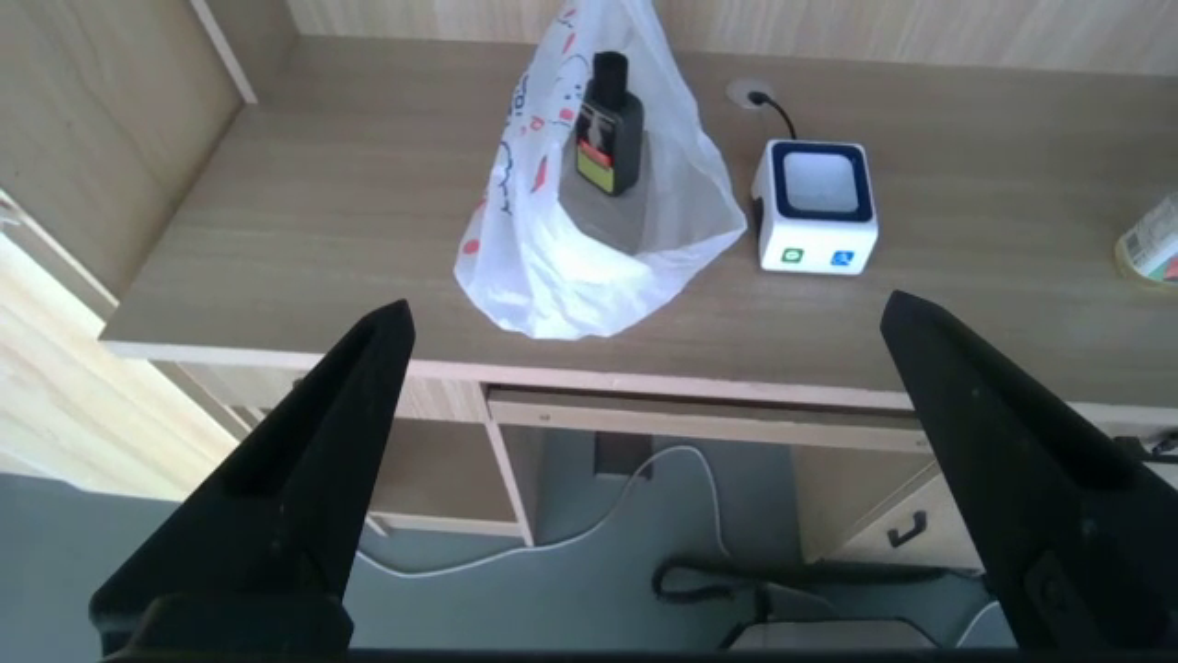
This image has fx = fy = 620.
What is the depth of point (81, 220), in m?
0.51
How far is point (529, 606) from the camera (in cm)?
102.0
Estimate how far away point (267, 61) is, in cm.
68.4
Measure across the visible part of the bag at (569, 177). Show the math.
Physical size ≈ 23.0 cm
Opposite edges: (470, 223), (697, 119)
Apparent size = √((697 − 470)² + (223 − 119)²) = 250 px
